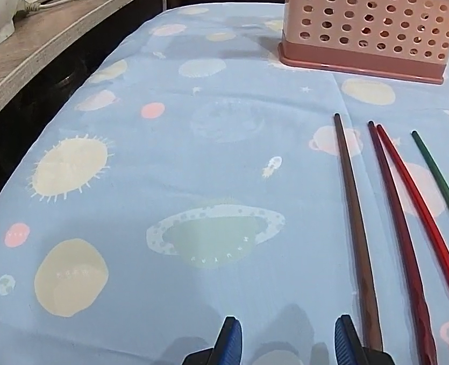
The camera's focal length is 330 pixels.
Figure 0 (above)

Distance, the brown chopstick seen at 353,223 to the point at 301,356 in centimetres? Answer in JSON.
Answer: {"value_cm": 8.2}
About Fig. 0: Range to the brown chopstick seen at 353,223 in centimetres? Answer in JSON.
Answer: {"value_cm": 17.5}
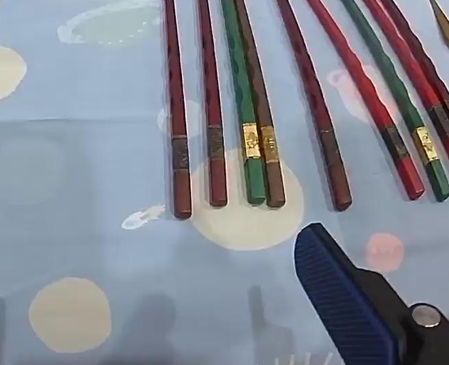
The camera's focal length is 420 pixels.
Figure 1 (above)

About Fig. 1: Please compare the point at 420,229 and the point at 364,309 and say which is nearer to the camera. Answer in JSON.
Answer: {"value": "point at 364,309"}
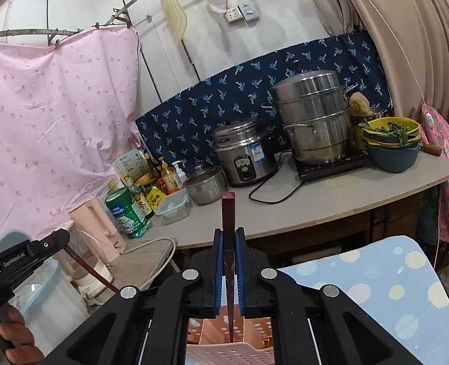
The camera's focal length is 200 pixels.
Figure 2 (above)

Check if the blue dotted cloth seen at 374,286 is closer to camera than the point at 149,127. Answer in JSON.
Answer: {"value": true}
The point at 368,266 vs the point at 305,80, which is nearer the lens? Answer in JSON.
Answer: {"value": "point at 368,266"}
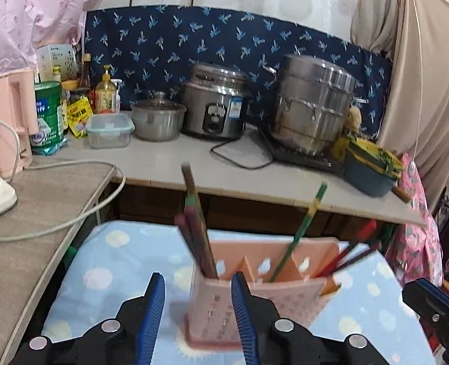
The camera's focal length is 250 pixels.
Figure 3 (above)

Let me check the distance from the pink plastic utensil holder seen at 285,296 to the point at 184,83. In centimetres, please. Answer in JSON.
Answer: {"value_cm": 78.4}
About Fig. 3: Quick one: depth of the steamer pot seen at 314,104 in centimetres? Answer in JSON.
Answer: {"value_cm": 72.9}
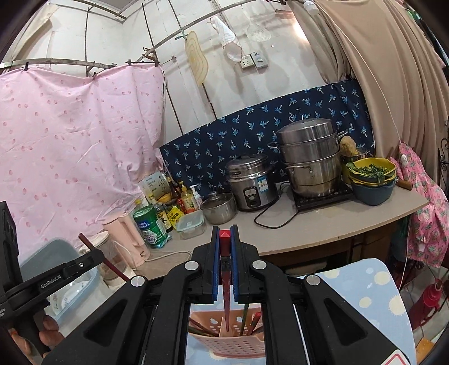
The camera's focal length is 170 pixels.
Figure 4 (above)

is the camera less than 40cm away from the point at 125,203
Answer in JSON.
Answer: {"value": false}
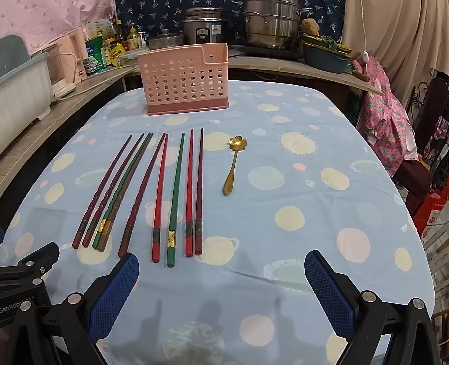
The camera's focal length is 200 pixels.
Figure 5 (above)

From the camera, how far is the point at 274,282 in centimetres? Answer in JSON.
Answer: {"value_cm": 17.3}
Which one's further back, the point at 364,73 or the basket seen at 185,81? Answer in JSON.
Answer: {"value": "point at 364,73"}
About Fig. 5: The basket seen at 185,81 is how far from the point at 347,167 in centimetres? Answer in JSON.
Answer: {"value_cm": 34.8}
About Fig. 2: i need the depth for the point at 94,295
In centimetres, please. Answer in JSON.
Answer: {"value_cm": 44.2}
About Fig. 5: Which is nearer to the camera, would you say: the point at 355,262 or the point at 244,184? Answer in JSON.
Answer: {"value": "point at 355,262"}
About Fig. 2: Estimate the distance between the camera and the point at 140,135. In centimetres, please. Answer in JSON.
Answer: {"value_cm": 118.9}
